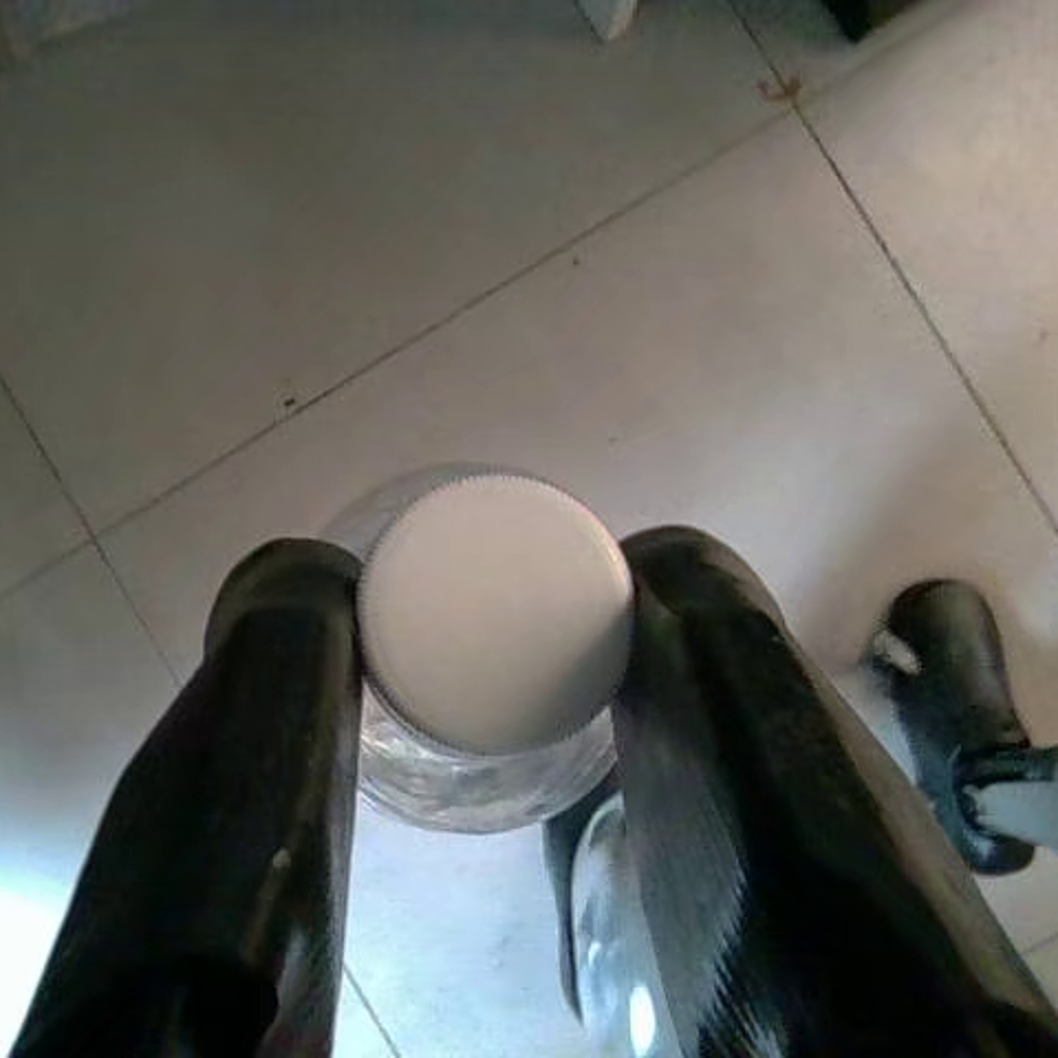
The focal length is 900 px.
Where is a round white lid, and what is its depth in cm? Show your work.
Pixel: (494, 585)
Endpoints: (494, 474), (494, 752)
Apparent size = 752 - 474 = 278 px
Actual size ≈ 2.7 cm
Distance = focal length * actual size / apparent size = 900 * 2.7 / 278 = 8.7 cm
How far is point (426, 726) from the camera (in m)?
0.085
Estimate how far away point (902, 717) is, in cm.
60.0
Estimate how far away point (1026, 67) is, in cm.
60.9
